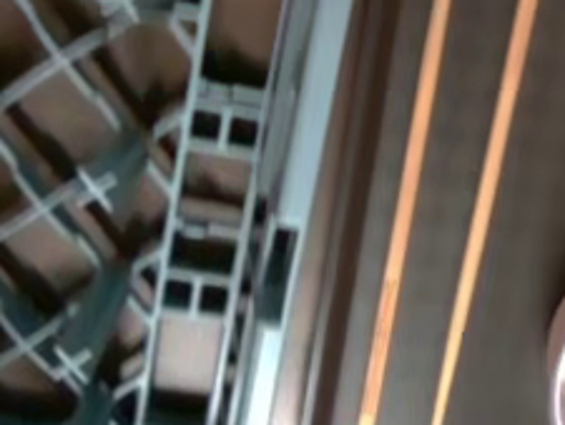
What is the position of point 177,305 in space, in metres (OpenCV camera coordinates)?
(-0.039, 0.036, 0.336)

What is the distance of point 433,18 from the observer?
32.1cm

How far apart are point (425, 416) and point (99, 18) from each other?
0.211 meters

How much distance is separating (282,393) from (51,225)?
0.376 feet

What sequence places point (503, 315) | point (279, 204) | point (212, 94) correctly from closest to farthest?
1. point (279, 204)
2. point (212, 94)
3. point (503, 315)

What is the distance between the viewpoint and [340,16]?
228mm

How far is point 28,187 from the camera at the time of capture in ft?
1.029

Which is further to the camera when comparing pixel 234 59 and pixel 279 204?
pixel 234 59

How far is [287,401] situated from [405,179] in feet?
0.352

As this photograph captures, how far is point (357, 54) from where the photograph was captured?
0.324 metres

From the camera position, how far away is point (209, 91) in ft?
1.036

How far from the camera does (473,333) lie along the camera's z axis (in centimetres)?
35.3

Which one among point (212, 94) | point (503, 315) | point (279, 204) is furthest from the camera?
point (503, 315)

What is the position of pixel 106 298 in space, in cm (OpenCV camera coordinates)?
(-5.8, 3.0, 30.1)

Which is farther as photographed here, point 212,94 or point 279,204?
point 212,94

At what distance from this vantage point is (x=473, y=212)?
34.1cm

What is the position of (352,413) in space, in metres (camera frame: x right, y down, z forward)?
(0.032, 0.088, 0.361)

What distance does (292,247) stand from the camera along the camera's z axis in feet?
0.811

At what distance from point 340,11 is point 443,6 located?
0.352 ft

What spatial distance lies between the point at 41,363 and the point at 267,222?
0.121m

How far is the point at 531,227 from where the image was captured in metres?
0.343

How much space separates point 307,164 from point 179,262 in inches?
4.44
